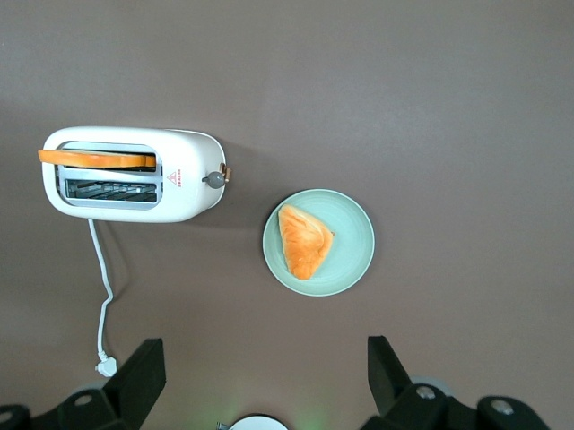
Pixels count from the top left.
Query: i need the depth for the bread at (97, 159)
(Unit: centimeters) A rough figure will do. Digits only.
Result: 41
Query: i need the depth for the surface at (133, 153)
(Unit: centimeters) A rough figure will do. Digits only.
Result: 47
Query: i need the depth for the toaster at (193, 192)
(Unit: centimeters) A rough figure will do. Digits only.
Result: 47
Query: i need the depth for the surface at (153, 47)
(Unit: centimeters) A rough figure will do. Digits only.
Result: 58
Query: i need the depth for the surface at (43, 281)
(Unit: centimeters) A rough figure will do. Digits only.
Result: 67
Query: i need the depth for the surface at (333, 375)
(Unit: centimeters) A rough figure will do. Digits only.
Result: 69
